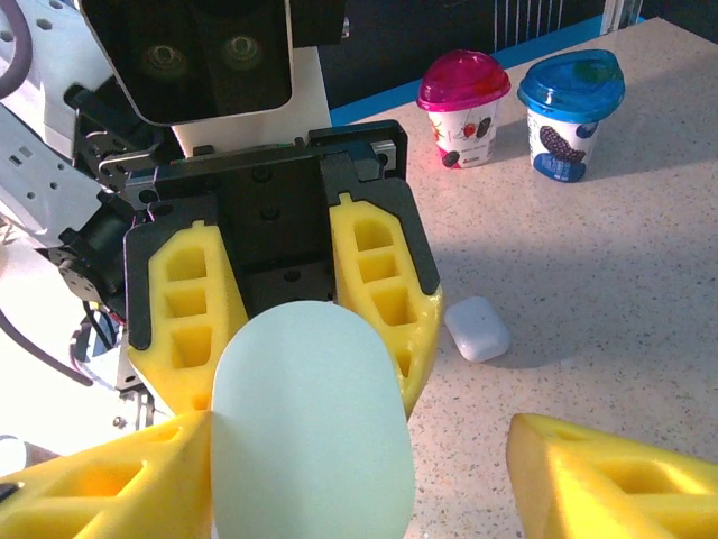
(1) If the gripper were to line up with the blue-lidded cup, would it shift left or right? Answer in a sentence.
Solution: I'm going with right.
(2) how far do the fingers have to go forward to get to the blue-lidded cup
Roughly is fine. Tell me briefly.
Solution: Still 15 inches.
